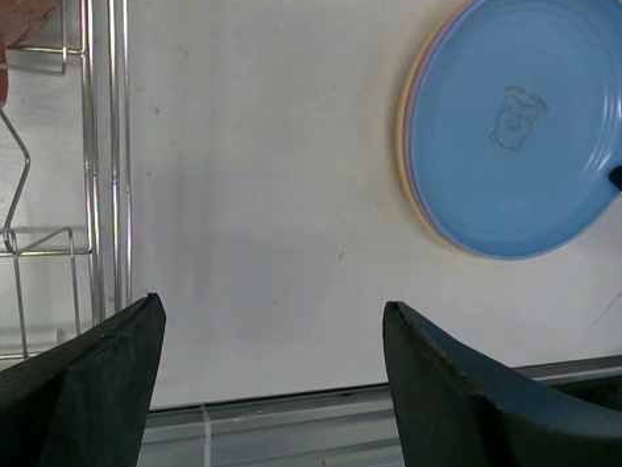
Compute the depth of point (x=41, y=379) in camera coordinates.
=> About 9 cm
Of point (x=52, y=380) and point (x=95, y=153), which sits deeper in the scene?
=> Point (x=95, y=153)
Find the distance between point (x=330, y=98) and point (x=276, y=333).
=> About 17 cm
